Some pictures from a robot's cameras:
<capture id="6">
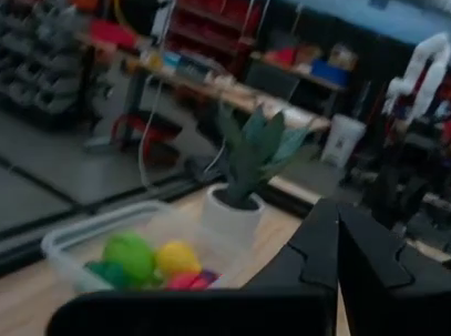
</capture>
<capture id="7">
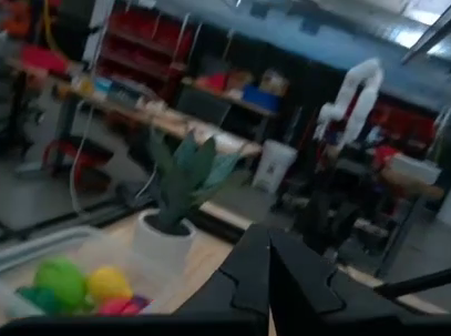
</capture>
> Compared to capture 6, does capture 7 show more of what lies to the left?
no
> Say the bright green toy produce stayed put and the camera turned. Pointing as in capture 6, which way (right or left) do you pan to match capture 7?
right
